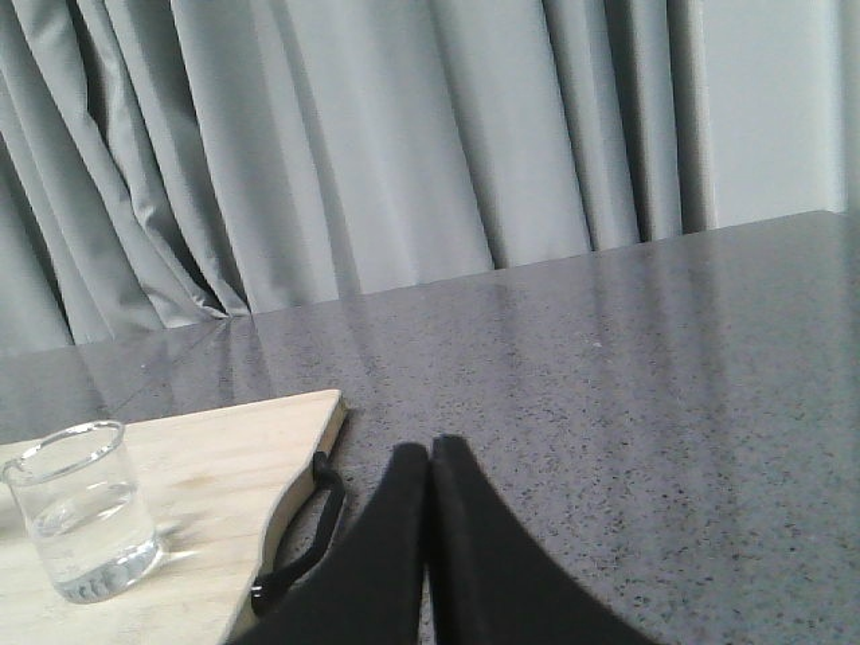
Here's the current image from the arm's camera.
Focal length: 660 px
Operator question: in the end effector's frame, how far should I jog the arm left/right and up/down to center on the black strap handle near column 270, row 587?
Shift 6.6 centimeters to the left and 13.1 centimeters down.
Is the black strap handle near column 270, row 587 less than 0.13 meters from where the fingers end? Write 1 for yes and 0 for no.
0
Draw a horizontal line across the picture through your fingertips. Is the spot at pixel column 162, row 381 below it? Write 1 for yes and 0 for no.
0.
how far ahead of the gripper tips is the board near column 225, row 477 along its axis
20.6 centimeters more.
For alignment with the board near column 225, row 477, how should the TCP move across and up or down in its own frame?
To line the gripper up with the board near column 225, row 477 in its own frame, it should move 11.1 centimeters to the left and 14.0 centimeters down.
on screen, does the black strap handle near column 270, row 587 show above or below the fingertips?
In the 2D image, the black strap handle near column 270, row 587 is below the fingertips.
